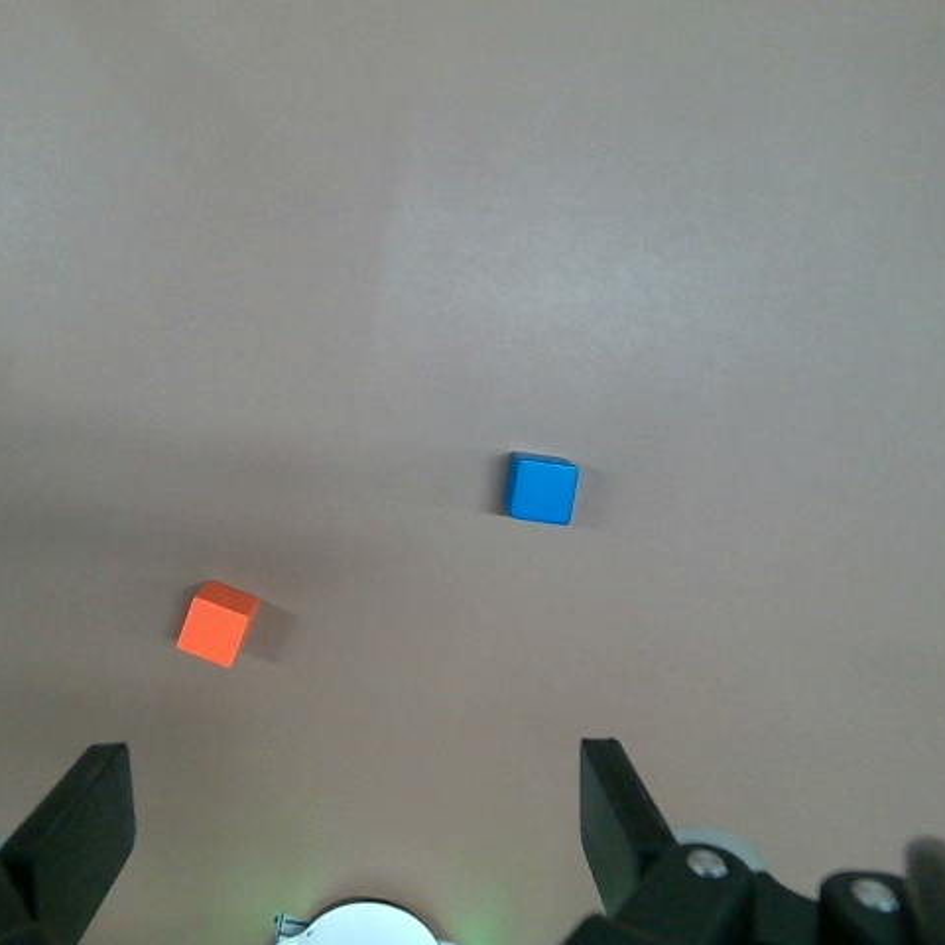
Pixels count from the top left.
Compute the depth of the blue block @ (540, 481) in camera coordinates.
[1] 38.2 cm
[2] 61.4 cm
[2]
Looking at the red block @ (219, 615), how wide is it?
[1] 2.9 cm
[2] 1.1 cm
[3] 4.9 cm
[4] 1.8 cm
[3]
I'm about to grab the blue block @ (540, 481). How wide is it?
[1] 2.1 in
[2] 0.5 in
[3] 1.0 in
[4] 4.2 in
[1]
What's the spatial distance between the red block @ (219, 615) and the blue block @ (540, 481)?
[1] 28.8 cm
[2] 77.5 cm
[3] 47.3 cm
[1]
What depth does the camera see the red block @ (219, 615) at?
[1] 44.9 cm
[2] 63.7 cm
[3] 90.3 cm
[2]
